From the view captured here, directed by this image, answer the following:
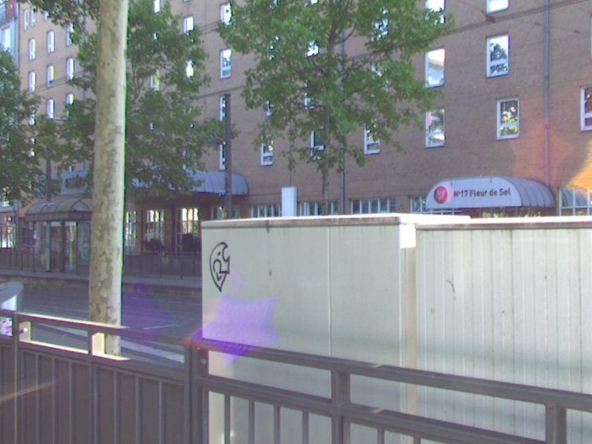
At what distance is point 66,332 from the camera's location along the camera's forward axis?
11492 mm

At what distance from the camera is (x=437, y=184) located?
31.1 meters

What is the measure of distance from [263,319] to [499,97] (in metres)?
20.1

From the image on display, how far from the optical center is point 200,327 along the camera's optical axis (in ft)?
47.3

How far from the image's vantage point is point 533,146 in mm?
30937

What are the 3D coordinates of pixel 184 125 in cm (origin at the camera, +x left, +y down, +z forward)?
(438, -370, 2996)

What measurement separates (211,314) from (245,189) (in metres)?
27.2

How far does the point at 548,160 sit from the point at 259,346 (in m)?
22.2

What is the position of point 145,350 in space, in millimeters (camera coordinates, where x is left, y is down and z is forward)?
(1979, 1654, 10003)

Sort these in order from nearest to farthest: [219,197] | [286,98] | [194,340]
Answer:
[194,340] < [286,98] < [219,197]

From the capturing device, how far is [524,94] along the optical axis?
31.3 m

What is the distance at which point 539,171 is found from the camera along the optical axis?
101 ft

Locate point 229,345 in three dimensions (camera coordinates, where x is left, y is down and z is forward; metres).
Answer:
(1.02, 1.88, 11.75)

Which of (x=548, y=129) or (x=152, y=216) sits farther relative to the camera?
(x=152, y=216)

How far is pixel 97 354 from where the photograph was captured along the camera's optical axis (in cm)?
967

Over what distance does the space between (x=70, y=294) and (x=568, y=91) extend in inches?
806

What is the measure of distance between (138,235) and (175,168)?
2346 centimetres

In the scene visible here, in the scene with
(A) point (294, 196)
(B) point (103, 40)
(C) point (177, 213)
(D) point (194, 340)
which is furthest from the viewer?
(C) point (177, 213)

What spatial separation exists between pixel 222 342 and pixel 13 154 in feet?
106

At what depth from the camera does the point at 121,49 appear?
14.1 ft

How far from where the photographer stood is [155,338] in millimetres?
12871

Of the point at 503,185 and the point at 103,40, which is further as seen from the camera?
the point at 503,185

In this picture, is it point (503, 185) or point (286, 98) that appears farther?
point (503, 185)
